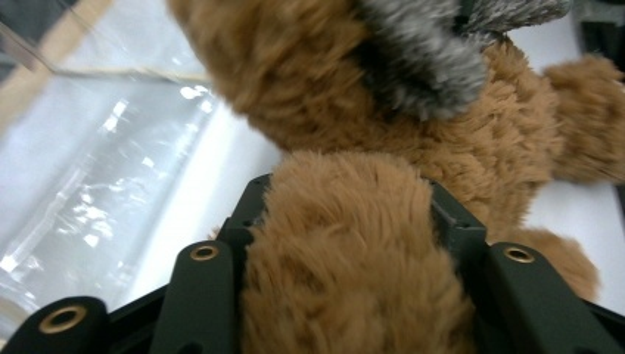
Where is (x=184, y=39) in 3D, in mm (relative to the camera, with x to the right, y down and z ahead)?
(-134, -145, 335)

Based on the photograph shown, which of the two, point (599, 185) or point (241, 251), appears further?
point (599, 185)

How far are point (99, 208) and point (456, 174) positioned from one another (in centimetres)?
25.7

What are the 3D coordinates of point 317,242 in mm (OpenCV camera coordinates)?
(1, 15, 72)

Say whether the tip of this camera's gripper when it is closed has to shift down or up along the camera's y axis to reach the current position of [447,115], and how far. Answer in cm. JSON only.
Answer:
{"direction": "up", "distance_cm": 3.0}

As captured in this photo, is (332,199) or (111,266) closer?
(332,199)

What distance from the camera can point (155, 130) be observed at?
0.279 metres

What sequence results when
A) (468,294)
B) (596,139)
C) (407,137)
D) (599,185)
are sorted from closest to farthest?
(468,294)
(407,137)
(596,139)
(599,185)

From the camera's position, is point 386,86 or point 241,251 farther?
point 386,86

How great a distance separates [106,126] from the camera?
0.289 meters

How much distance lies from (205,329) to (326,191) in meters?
0.043

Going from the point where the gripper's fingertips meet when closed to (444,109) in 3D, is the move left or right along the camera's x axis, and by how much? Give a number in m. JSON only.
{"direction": "right", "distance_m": 0.039}

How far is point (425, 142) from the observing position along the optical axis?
10.9 cm

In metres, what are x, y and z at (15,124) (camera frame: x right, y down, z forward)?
(-0.286, -0.051, 0.306)

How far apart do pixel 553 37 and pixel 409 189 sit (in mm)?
296

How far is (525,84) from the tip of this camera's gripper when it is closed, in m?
0.090

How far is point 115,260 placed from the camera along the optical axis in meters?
0.225

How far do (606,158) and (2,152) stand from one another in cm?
46.6

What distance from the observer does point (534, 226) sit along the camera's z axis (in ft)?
0.659

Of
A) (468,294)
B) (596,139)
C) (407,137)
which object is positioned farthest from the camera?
(596,139)

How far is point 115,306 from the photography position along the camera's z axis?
209 mm

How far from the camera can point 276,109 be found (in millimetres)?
103

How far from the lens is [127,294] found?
212 millimetres

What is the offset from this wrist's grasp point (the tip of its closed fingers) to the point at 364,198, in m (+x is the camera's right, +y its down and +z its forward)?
(0.004, -0.002, -0.032)

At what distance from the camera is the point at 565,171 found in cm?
20.1

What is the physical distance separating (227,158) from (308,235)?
0.640ft

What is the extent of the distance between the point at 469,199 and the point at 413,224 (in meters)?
0.046
